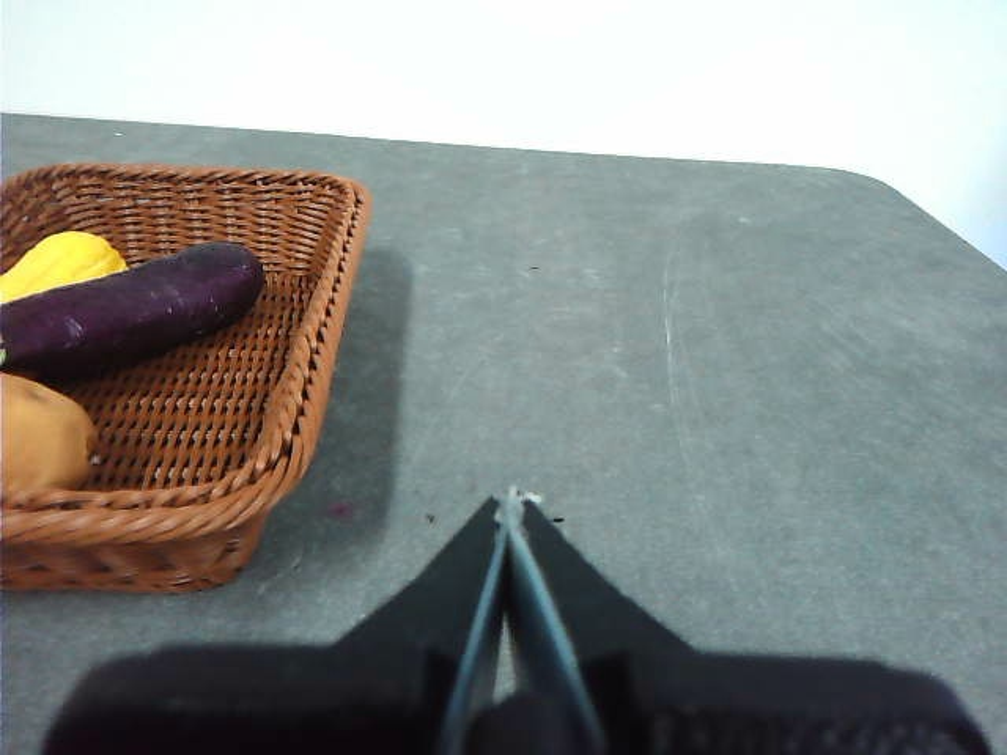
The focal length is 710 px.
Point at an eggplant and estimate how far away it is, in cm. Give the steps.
Position in the image: (120, 318)
Edge pixels: (117, 272), (143, 357)
Size in pixels = sqrt((143 - 117)**2 + (357 - 272)**2) = 89 px
Real size ~ 3.9 cm
Distance = focal length * real size / size in pixels = 710 * 3.9 / 89 = 31.1 cm
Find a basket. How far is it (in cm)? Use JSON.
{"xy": [208, 425], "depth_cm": 30.9}
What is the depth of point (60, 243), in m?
0.337
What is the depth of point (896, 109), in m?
0.709
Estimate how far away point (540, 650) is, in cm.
9.4
